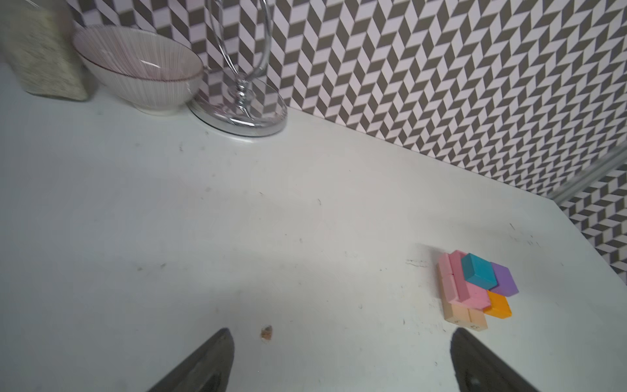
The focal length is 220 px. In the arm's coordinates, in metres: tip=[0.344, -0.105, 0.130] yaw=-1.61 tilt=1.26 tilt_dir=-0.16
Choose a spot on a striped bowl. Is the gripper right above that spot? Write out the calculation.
Striped bowl: at (140, 63)
Where the gripper would land: (285, 384)
Offset right in the picture ~ -0.247 m
Offset up in the picture ~ 0.306 m
Picture right, in the arm's axes = (cos(yaw), sin(yaw)) = (cos(-1.61), sin(-1.61)) = (-0.039, -0.999)
Picture up, in the arm's axes = (-sin(yaw), cos(yaw)) = (0.999, -0.039)
Move = offset right * picture right + offset up * picture up = -0.247 * (-0.039, -0.999) + 0.306 * (0.999, -0.039) = (0.315, 0.235) m
Target = tip + move = (0.344, -0.105) + (0.315, 0.235) = (0.659, 0.130) m
Length of the move = sqrt(0.315**2 + 0.235**2) = 0.393 m
Lined up (within 0.02 m)? 0.393 >= 0.02, so no
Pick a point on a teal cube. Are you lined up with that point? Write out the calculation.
Teal cube: at (477, 268)
Where the gripper would land: (285, 384)
Offset right in the picture ~ 0.192 m
Offset up in the picture ~ 0.102 m
Picture right, in the arm's axes = (cos(yaw), sin(yaw)) = (cos(-1.61), sin(-1.61)) = (-0.039, -0.999)
Picture up, in the arm's axes = (-sin(yaw), cos(yaw)) = (0.999, -0.039)
Move = offset right * picture right + offset up * picture up = 0.192 * (-0.039, -0.999) + 0.102 * (0.999, -0.039) = (0.094, -0.196) m
Target = tip + move = (0.344, -0.105) + (0.094, -0.196) = (0.438, -0.301) m
Length of the move = sqrt(0.094**2 + (-0.196)**2) = 0.217 m
Lined up (within 0.02 m)? 0.217 >= 0.02, so no
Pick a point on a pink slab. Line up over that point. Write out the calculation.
Pink slab: at (445, 263)
Where the gripper would land: (285, 384)
Offset right in the picture ~ 0.184 m
Offset up in the picture ~ 0.125 m
Picture right, in the arm's axes = (cos(yaw), sin(yaw)) = (cos(-1.61), sin(-1.61)) = (-0.039, -0.999)
Picture up, in the arm's axes = (-sin(yaw), cos(yaw)) = (0.999, -0.039)
Move = offset right * picture right + offset up * picture up = 0.184 * (-0.039, -0.999) + 0.125 * (0.999, -0.039) = (0.118, -0.189) m
Target = tip + move = (0.344, -0.105) + (0.118, -0.189) = (0.462, -0.294) m
Length of the move = sqrt(0.118**2 + (-0.189)**2) = 0.223 m
Lined up to begin with (within 0.02 m)? 0.223 >= 0.02, so no
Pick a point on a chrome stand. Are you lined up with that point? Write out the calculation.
Chrome stand: at (240, 106)
Where the gripper would land: (285, 384)
Offset right in the picture ~ -0.121 m
Offset up in the picture ~ 0.304 m
Picture right, in the arm's axes = (cos(yaw), sin(yaw)) = (cos(-1.61), sin(-1.61)) = (-0.039, -0.999)
Picture up, in the arm's axes = (-sin(yaw), cos(yaw)) = (0.999, -0.039)
Move = offset right * picture right + offset up * picture up = -0.121 * (-0.039, -0.999) + 0.304 * (0.999, -0.039) = (0.308, 0.109) m
Target = tip + move = (0.344, -0.105) + (0.308, 0.109) = (0.652, 0.004) m
Length of the move = sqrt(0.308**2 + 0.109**2) = 0.327 m
Lined up (within 0.02 m)? 0.327 >= 0.02, so no
